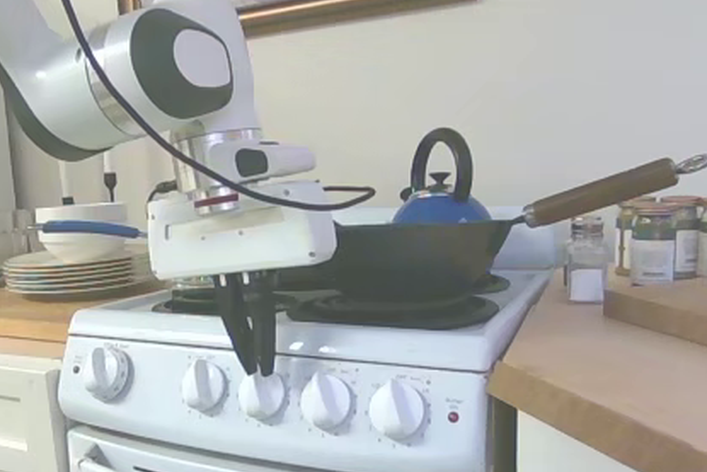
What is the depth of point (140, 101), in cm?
50.6
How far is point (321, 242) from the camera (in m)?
0.567
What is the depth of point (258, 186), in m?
0.575
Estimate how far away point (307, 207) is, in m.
0.562
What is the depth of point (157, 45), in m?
0.496
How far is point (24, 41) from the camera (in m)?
0.542
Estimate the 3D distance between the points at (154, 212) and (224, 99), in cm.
15.8
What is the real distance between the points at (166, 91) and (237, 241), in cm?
15.9
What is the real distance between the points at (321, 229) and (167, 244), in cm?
17.0
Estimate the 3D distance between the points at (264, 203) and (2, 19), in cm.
25.2
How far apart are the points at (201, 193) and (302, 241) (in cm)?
10.8
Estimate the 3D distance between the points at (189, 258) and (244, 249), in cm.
6.7
